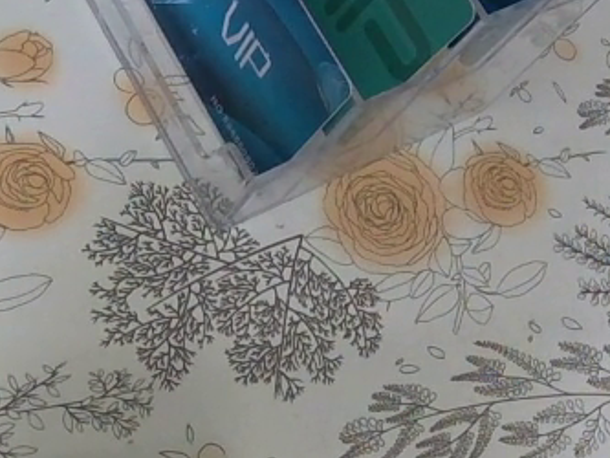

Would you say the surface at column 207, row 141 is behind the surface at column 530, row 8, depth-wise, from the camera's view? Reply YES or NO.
YES.
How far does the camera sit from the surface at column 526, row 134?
It's about 24.5 centimeters away.
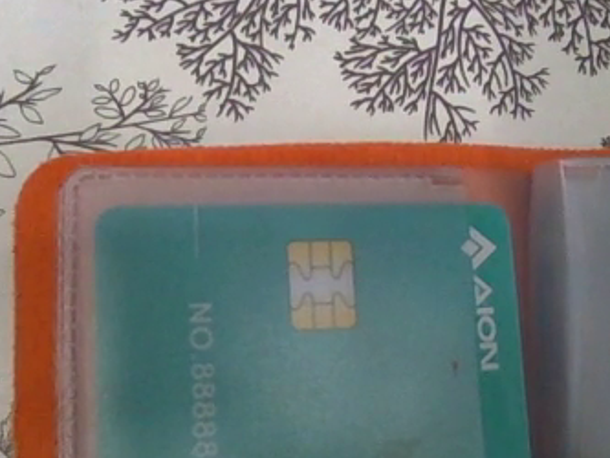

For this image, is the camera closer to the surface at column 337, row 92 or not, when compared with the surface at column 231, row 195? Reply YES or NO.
NO.
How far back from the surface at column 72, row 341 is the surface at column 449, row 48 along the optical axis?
Close to 3.0 centimeters.
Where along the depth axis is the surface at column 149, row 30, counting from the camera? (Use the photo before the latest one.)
Maybe 21.8 centimeters.
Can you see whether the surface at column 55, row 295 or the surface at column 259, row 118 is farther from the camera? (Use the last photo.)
The surface at column 259, row 118, I'd say.
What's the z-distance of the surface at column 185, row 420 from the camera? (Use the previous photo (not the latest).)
18.6 centimeters from the camera.
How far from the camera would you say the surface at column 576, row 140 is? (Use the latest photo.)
It's roughly 11.2 centimeters from the lens.
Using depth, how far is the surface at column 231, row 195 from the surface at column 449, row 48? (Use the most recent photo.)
I get 4.6 centimeters.
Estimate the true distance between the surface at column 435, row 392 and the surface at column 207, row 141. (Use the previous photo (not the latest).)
Best guess: 9.9 centimeters.
